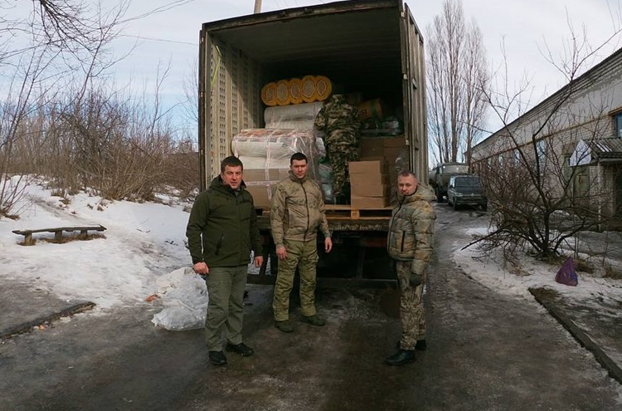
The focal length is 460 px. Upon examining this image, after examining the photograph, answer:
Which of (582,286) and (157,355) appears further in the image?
(582,286)

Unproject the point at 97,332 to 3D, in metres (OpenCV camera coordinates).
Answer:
(-2.22, 1.31, 4.91)

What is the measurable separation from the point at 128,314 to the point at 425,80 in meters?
5.83

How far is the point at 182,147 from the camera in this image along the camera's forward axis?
1705 cm

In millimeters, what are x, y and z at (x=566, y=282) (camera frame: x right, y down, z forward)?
(3644, 1093, 6502)

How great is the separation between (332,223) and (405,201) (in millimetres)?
1438

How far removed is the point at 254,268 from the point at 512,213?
441 centimetres

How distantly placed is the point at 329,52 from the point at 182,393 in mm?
5424

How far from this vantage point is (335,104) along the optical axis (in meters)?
6.57

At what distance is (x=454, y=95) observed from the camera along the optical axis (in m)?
30.3

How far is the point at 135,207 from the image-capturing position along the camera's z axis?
39.6 ft

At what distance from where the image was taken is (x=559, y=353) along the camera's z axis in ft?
13.8

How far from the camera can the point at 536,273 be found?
7095mm

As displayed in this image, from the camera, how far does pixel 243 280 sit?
14.4 ft

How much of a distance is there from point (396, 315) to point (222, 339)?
2164 millimetres

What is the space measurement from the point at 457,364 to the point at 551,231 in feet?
16.2

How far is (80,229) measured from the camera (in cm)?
830

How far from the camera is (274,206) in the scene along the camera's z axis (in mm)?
4904

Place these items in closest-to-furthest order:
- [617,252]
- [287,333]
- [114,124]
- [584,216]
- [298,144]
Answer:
[287,333] < [298,144] < [584,216] < [617,252] < [114,124]

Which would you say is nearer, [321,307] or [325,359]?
[325,359]

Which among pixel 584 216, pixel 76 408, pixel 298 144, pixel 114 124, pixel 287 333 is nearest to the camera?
pixel 76 408

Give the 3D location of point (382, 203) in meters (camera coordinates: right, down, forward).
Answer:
(0.85, -0.02, 5.46)

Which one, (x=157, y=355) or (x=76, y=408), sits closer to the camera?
(x=76, y=408)
